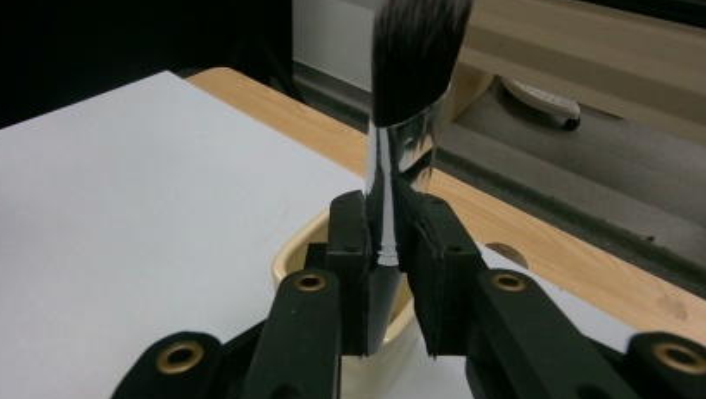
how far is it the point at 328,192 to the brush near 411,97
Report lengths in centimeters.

32.8 centimetres

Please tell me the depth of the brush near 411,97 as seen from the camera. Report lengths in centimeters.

7.6 centimetres

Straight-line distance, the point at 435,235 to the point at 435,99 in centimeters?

2.9 centimetres

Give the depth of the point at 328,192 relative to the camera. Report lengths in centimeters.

40.1 centimetres

